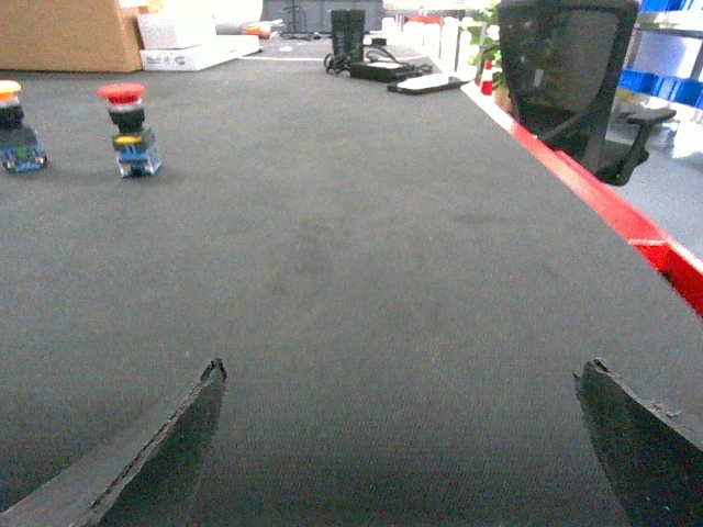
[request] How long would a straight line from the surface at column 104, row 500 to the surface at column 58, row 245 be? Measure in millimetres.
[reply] about 309 millimetres
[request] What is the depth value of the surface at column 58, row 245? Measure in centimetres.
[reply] about 31.0 centimetres
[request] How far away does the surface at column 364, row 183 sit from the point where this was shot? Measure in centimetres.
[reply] about 41.6 centimetres
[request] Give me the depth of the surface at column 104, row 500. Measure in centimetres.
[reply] about 6.1 centimetres
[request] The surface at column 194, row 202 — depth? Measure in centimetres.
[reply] about 37.4 centimetres
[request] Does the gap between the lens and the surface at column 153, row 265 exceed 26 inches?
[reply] no
